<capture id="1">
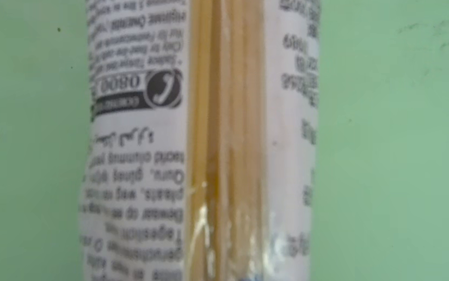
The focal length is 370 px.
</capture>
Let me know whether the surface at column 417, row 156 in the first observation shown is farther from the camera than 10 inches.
Nope

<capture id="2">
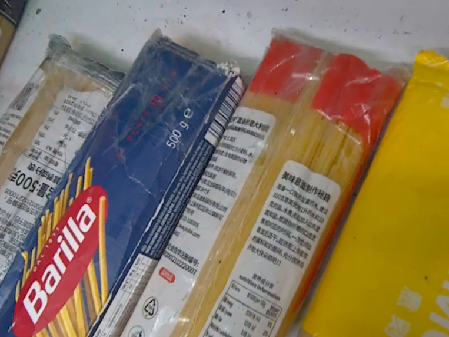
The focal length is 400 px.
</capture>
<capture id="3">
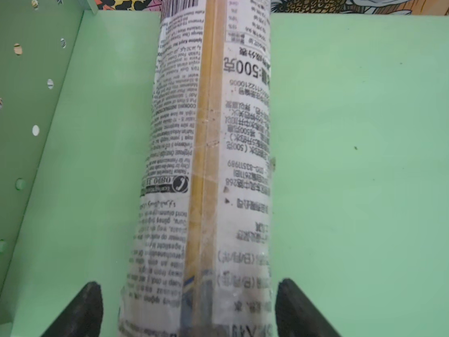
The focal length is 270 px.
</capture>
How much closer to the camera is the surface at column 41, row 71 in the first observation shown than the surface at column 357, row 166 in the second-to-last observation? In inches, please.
2.4 inches

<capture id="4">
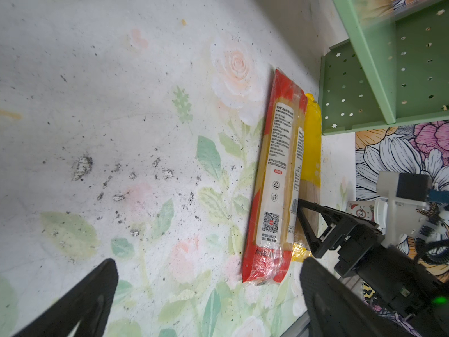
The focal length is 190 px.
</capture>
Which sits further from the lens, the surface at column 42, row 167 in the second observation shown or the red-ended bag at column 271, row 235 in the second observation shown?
The surface at column 42, row 167 in the second observation shown

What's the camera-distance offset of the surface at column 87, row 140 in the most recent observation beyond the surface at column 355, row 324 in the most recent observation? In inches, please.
2.5 inches

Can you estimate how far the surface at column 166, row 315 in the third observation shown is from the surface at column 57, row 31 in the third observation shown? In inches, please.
6.5 inches

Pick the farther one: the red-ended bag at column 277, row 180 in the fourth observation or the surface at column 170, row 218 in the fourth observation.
The red-ended bag at column 277, row 180 in the fourth observation

